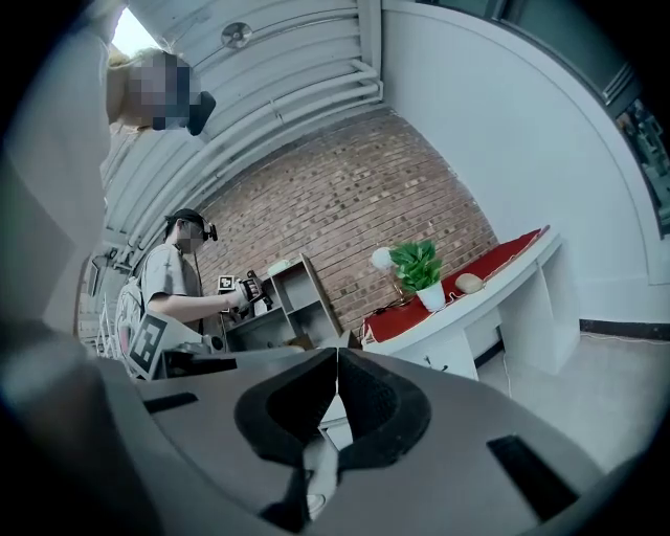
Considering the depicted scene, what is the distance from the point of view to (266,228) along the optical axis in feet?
4.060

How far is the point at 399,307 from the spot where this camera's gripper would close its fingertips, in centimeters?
84.6

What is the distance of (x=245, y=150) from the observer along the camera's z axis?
1.205 m

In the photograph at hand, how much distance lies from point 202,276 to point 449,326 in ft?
6.264

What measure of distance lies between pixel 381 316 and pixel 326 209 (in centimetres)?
86.6

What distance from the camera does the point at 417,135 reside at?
3.784 ft

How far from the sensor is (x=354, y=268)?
109.8 centimetres

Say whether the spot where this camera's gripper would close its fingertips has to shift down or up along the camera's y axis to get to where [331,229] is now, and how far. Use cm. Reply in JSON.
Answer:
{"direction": "up", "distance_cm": 35.7}

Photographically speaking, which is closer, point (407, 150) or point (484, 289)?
point (484, 289)

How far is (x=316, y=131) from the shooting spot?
131.5 cm

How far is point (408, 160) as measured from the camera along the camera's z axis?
1134mm

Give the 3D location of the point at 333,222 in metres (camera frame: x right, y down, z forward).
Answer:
(-0.023, -0.362, 1.158)

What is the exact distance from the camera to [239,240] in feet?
4.160

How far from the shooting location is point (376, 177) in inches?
45.46

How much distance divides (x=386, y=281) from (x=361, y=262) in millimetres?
217

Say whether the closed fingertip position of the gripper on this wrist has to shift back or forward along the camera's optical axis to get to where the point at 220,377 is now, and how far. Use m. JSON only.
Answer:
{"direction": "back", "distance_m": 0.057}

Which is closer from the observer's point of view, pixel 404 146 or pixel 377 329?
pixel 377 329

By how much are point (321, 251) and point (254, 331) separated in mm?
826

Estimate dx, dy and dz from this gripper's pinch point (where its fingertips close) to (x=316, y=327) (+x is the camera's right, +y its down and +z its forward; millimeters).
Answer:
(-132, 345, 966)

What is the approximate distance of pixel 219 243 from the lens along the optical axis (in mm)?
1302

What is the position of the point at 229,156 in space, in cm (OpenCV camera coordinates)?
(-100.5, -107.6, 113.2)

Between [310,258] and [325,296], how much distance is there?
0.307m

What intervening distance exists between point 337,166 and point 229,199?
1114 mm

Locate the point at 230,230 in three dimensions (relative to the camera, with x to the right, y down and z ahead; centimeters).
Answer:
(-98.5, -37.2, 129.6)

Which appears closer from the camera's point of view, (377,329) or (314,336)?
(377,329)

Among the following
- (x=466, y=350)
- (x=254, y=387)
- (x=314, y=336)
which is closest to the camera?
(x=254, y=387)

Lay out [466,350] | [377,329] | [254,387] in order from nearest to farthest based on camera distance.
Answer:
1. [254,387]
2. [466,350]
3. [377,329]
